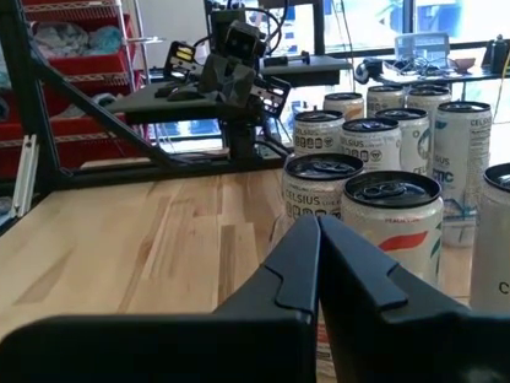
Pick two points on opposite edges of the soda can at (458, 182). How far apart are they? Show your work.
True size ≈ 15.9 cm
Edges: (455, 244), (464, 102)
Apparent size = √((464 − 455)² + (244 − 102)²) = 142 px
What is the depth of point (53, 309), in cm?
39.7
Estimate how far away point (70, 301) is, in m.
0.408
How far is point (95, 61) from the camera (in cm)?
222.4
